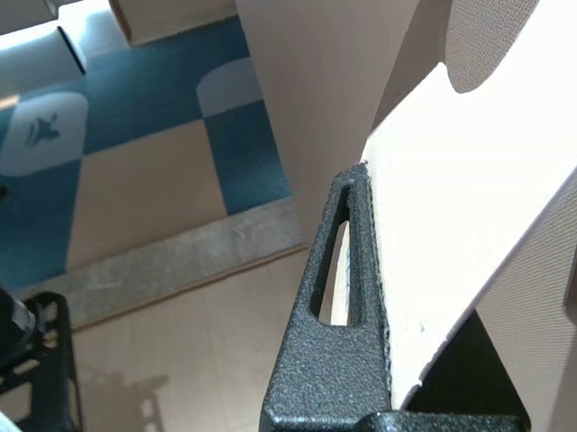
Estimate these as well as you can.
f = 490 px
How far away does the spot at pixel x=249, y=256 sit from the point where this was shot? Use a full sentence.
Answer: The estimated depth of the spot at pixel x=249, y=256 from the camera is 144.2 centimeters.
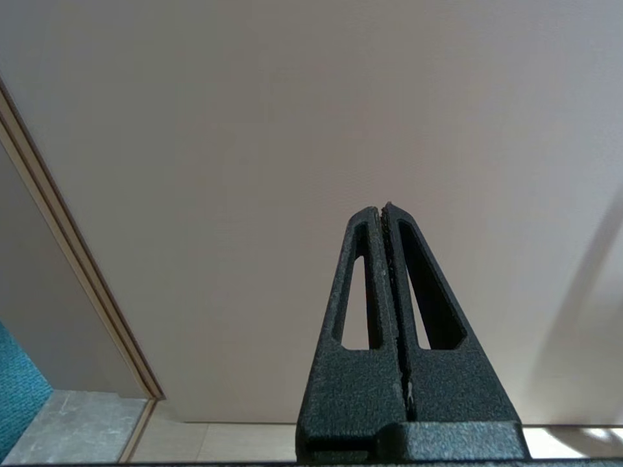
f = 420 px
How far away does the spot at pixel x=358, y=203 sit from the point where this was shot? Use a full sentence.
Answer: The estimated depth of the spot at pixel x=358, y=203 from the camera is 55.2 centimeters.
